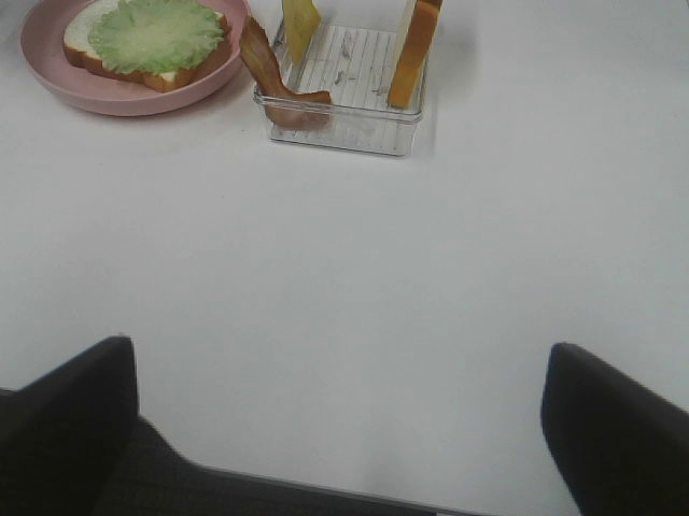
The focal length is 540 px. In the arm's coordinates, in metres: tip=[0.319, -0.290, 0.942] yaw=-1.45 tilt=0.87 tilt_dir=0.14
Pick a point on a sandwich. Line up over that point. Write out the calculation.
Sandwich: at (164, 45)
Spot straight below the gripper: (346, 474)
Offset right in the picture ≈ -0.156 m
Offset up in the picture ≈ 0.348 m
Picture right, in the arm's axes = (cos(yaw), sin(yaw)) = (cos(-1.45), sin(-1.45)) = (0.121, -0.993)
Picture up, in the arm's axes = (-sin(yaw), cos(yaw)) = (0.993, 0.121)
Move = offset right · picture right + offset up · picture up = -0.156 · (0.121, -0.993) + 0.348 · (0.993, 0.121) = (0.327, 0.197) m
Goal = tip + move = (0.319, -0.290) + (0.327, 0.197) = (0.646, -0.093) m
Distance to move = √(0.327² + 0.197²) = 0.382 m
Lined up already (within 0.02 m)? 0.382 ≥ 0.02, so no
